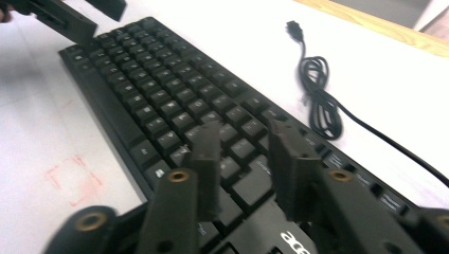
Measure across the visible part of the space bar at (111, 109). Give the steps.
Real size: about 1.7 cm
Edge pixels: (103, 115), (120, 104)
Size in the image = sqrt((120 - 103)^2 + (115 - 104)^2) = 20 px
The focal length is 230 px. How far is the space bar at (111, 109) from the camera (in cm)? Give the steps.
Distance = focal length * real size / size in the image = 230 * 1.7 / 20 = 19.6 cm
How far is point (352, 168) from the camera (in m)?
0.156
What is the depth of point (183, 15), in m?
0.355
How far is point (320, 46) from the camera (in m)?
0.300
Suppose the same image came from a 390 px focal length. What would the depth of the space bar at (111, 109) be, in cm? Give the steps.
Distance = focal length * real size / size in the image = 390 * 1.7 / 20 = 33.1 cm
